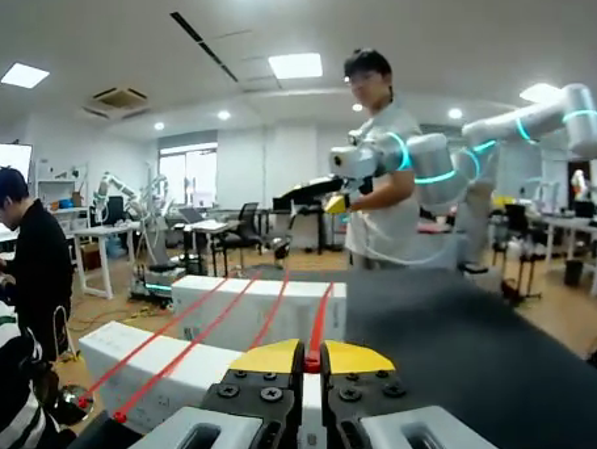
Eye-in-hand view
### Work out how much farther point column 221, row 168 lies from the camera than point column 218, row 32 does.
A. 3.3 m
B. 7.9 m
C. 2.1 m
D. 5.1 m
A

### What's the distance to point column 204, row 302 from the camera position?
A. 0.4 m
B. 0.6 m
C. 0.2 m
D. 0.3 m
A

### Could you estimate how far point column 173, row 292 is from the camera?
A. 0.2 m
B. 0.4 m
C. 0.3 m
B

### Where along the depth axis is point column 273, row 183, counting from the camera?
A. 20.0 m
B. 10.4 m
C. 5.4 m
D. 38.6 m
C

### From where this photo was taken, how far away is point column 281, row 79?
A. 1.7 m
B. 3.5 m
B

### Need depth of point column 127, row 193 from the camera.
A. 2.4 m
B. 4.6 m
A

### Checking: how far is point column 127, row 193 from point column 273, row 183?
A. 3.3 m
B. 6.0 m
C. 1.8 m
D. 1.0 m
A

